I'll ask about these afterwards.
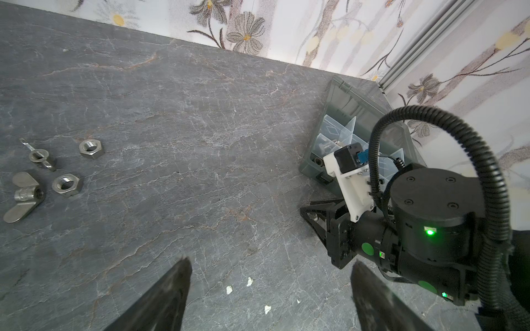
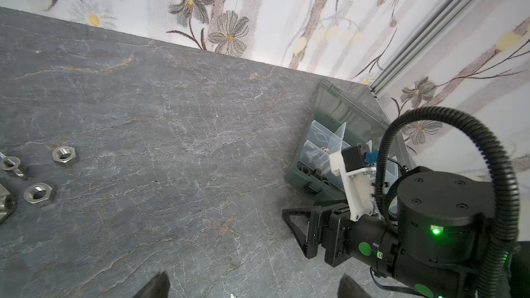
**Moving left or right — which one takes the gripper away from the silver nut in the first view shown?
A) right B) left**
A

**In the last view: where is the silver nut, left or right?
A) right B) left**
B

